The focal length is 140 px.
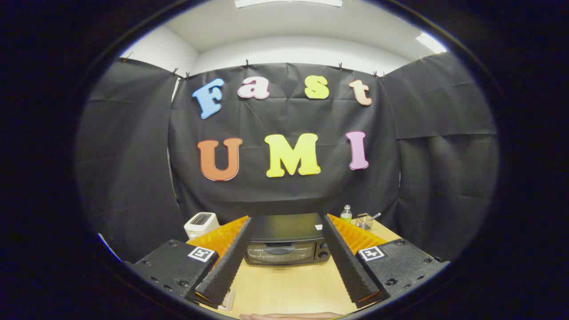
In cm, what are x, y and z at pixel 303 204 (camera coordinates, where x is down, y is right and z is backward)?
(31.0, 9.5, -87.8)

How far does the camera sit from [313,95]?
3.011 feet

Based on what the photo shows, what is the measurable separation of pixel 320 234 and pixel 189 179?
870 millimetres

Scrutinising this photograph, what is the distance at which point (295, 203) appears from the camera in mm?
872

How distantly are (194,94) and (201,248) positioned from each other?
1216mm

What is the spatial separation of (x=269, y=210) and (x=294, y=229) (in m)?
0.377

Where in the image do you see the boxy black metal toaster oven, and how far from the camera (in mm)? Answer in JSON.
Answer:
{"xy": [284, 240], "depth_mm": 425}

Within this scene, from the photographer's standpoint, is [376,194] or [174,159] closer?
[174,159]

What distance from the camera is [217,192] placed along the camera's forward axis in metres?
0.822

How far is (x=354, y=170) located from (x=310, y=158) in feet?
1.118

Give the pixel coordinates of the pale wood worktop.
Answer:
(289, 284)

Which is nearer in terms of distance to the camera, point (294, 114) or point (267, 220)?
point (267, 220)

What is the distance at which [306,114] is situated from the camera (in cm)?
90.9

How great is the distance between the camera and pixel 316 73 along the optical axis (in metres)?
0.929

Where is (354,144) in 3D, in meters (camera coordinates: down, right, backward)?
(-0.144, 0.464, -0.927)

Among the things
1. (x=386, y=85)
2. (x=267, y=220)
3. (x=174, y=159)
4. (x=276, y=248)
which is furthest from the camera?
(x=386, y=85)

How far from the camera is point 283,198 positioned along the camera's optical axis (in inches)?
34.16

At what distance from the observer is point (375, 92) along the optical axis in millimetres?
954

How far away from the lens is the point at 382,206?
3.063ft
